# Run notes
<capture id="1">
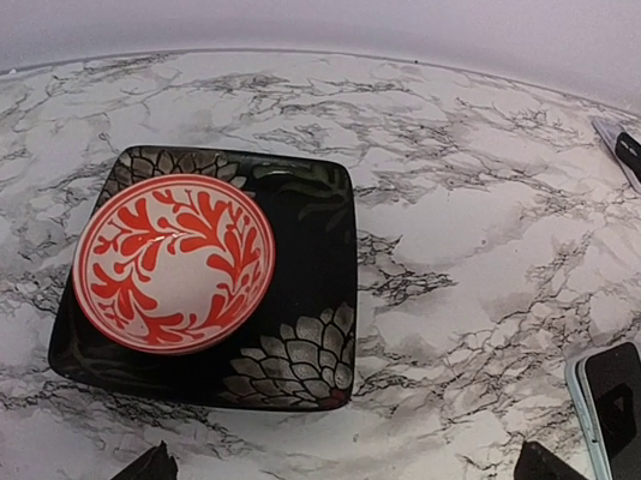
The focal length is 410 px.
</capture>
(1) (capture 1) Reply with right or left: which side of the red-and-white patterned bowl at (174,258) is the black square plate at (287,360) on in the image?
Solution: right
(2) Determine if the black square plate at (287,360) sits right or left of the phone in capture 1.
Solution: left
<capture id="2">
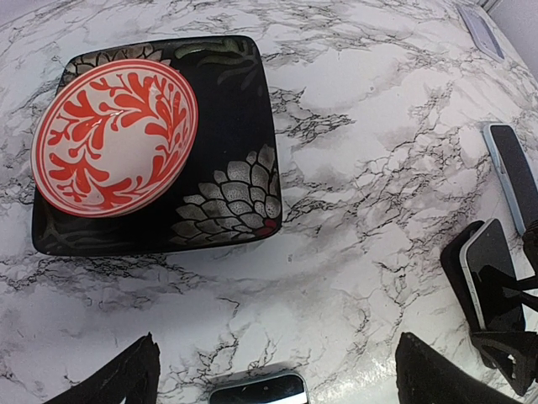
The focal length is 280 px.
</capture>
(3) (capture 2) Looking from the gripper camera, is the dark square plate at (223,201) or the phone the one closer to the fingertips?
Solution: phone
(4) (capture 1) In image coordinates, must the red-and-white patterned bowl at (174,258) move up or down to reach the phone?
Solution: down
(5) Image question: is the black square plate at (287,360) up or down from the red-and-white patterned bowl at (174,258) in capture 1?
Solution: down
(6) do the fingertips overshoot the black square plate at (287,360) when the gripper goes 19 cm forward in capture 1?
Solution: yes
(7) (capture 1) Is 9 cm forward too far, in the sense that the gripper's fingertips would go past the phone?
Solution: no
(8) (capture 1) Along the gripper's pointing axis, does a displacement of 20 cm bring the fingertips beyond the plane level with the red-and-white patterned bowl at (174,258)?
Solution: yes
